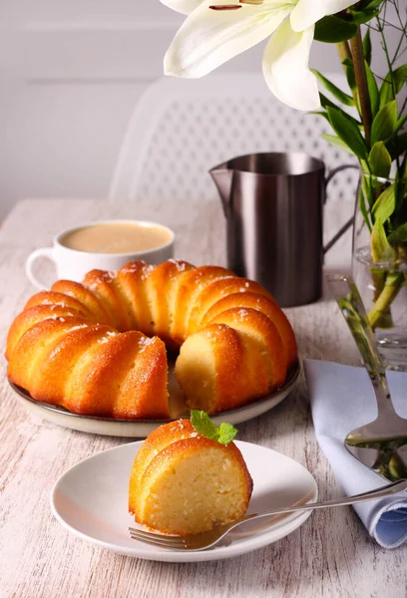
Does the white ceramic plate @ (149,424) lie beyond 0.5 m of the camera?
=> yes
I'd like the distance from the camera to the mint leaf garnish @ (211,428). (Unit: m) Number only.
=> 0.869
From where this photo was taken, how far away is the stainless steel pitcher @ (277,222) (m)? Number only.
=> 1.261
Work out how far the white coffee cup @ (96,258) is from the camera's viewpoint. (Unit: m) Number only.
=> 1.251
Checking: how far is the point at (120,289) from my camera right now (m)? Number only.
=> 1.160
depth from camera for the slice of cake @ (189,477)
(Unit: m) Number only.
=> 0.862
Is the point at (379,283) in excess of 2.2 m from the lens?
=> no
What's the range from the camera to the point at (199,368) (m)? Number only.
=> 1.031
